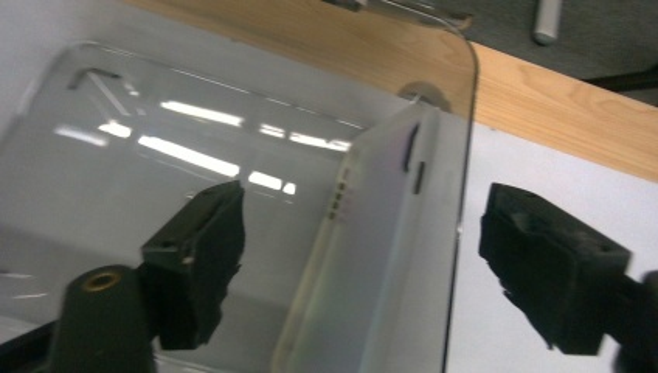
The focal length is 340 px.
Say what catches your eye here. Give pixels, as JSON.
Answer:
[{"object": "wall", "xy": [457, 193]}]

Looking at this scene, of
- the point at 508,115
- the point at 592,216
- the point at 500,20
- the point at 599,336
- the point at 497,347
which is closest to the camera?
the point at 599,336

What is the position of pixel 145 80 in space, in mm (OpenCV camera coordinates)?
(-118, -68, 217)

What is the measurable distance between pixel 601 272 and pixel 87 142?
0.789 ft

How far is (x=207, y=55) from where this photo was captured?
0.23 metres

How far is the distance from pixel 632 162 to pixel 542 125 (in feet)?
0.29

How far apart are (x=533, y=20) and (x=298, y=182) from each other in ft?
4.81

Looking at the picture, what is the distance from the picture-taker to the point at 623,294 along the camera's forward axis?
0.209 feet

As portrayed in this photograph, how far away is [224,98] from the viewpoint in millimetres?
222

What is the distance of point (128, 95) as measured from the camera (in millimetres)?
211

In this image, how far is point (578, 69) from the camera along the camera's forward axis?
1242 mm

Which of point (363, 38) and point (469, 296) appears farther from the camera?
point (363, 38)

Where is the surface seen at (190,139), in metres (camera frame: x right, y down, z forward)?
(-0.086, -0.029, 0.210)

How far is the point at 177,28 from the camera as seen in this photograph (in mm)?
232

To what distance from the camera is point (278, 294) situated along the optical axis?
0.627 feet

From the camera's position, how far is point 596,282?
6.3 cm

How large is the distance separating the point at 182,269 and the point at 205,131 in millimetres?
166

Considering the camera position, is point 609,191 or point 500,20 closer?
point 609,191
